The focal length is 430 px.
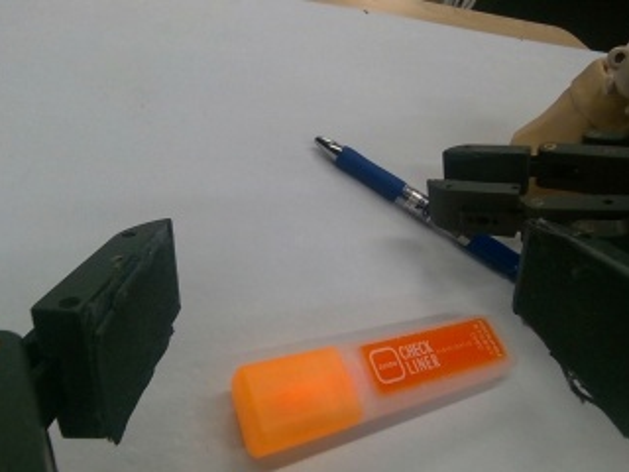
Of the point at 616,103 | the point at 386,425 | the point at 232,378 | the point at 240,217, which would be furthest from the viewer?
the point at 616,103

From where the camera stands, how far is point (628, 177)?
7.23 inches

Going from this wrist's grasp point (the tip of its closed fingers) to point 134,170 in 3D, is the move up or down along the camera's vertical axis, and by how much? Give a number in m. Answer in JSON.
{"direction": "up", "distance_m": 0.031}

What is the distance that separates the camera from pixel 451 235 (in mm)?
228

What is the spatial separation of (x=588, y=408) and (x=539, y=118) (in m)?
0.164

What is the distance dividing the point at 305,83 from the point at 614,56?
0.165m

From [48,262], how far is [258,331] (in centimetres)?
8.0

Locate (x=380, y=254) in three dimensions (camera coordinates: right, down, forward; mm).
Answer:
(31, 9, 204)

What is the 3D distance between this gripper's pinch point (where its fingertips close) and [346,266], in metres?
0.082

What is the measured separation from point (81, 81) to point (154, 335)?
0.607ft

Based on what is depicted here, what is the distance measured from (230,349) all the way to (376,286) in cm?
7.2

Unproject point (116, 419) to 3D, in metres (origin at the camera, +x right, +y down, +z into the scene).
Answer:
(-0.033, 0.030, 0.069)

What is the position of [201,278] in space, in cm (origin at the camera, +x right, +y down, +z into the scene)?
(-4.4, 1.7, 16.6)

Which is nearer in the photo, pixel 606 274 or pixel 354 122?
pixel 606 274

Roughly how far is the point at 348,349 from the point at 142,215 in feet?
0.328

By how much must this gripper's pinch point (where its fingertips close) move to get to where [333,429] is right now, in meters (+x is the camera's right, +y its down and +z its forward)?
(-0.001, 0.059, 0.022)

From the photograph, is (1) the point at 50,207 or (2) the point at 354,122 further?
(2) the point at 354,122

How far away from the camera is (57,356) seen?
2.48 inches

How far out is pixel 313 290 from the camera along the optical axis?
0.180 m

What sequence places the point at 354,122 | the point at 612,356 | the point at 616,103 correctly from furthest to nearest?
1. the point at 354,122
2. the point at 616,103
3. the point at 612,356

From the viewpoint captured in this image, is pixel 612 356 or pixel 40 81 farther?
pixel 40 81

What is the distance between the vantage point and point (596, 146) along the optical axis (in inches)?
7.63

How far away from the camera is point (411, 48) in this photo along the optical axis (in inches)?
14.33

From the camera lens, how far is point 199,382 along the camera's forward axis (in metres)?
0.141

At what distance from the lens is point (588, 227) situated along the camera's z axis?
159 mm

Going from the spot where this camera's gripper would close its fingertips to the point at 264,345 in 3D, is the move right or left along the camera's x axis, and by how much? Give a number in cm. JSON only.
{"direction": "left", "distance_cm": 2.5}

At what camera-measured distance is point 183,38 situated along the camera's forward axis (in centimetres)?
26.5
